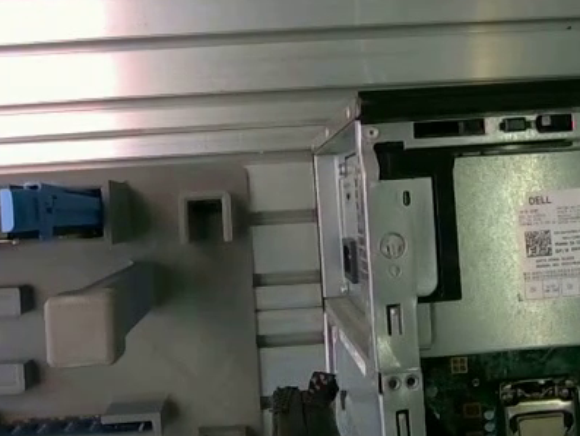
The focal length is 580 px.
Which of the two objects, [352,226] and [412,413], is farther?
[352,226]

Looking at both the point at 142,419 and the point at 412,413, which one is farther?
the point at 142,419

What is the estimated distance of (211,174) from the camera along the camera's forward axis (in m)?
0.371

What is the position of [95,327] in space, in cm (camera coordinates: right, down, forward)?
(-7.8, 4.3, 23.0)

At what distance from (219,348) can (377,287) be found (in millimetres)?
188

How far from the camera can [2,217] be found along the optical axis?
21.0cm

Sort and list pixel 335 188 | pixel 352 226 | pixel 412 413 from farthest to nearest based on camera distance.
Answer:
pixel 335 188
pixel 352 226
pixel 412 413

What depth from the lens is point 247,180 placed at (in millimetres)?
376

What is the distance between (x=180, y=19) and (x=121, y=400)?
248 millimetres

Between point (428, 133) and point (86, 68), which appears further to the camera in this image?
point (86, 68)

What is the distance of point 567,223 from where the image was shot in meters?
0.227

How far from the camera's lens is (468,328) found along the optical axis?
0.226 m

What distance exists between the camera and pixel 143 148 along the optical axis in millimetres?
372

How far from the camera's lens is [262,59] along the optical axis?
0.376m

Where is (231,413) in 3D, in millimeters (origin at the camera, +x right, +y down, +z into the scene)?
(-38, 124, 374)

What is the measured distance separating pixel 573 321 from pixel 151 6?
30.4 cm

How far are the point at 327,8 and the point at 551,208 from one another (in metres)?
0.216

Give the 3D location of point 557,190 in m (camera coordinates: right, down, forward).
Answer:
(0.103, -0.011, 0.226)

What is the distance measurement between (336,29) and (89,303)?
0.800 feet

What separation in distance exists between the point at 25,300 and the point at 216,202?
0.135 meters

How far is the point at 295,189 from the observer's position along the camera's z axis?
0.379 metres

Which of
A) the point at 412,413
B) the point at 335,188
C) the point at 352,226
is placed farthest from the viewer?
the point at 335,188

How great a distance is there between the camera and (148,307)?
35.1 cm
